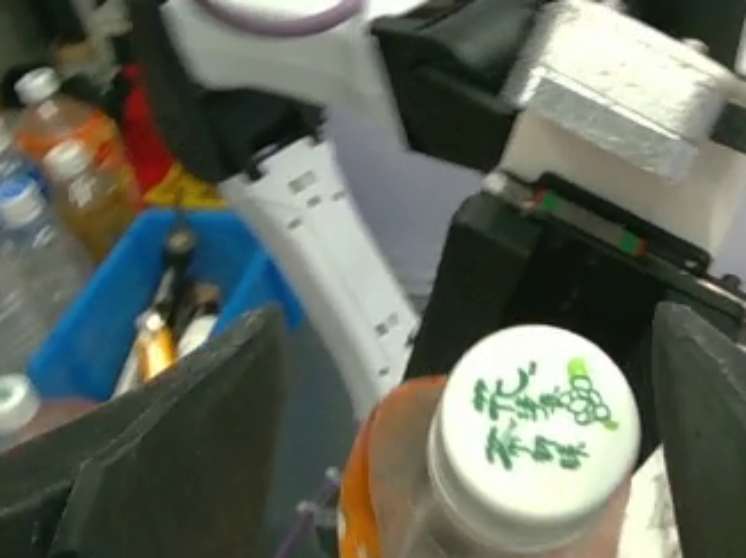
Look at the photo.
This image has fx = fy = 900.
Say the orange bottle at pixel <486, 485> is blown leftward. Does it drift toward the middle or the edge of the image?
A: the edge
B: the middle
B
Which half of the photo should I crop off to keep the white cap at pixel <536, 428>, right or left?
A: left
B: right
A
Poking the orange bottle at pixel <486, 485> so it moves toward the image's vertical centre line: left or right side?
A: right
B: left
A
